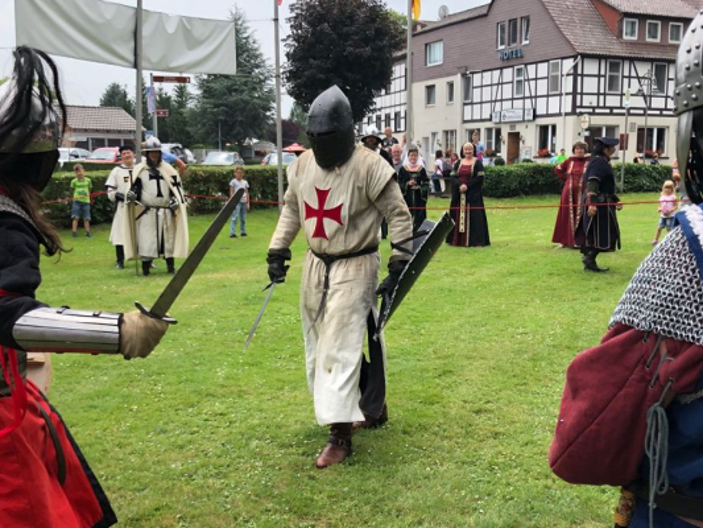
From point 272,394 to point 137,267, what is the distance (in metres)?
6.14

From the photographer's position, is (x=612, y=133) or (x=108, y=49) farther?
(x=612, y=133)

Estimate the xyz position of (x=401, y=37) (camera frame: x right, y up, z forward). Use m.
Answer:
(2.25, 10.09, 34.09)

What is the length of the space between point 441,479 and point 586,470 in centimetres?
275

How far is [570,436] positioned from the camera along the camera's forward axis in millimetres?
1336

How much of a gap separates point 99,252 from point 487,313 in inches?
311

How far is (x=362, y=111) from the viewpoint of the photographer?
34.6 meters

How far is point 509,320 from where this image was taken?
24.9ft

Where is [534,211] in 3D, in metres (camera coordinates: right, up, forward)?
(4.72, 1.34, 19.50)

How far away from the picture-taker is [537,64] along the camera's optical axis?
3355 centimetres

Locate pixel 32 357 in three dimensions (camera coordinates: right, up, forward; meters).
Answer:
(-1.18, -0.34, 2.89)

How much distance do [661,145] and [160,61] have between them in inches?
1057

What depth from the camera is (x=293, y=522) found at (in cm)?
361

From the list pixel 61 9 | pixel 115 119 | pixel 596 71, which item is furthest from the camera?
pixel 115 119

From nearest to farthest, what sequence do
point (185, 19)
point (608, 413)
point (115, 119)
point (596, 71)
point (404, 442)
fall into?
point (608, 413), point (404, 442), point (185, 19), point (596, 71), point (115, 119)

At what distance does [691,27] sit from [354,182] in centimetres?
285

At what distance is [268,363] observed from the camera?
20.5ft

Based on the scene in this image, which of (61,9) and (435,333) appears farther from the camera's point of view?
(61,9)

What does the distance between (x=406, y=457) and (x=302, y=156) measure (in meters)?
1.87

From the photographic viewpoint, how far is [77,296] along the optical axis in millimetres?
9236

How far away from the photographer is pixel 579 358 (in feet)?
4.33

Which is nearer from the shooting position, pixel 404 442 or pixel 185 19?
pixel 404 442

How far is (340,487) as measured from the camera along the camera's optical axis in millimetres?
3937
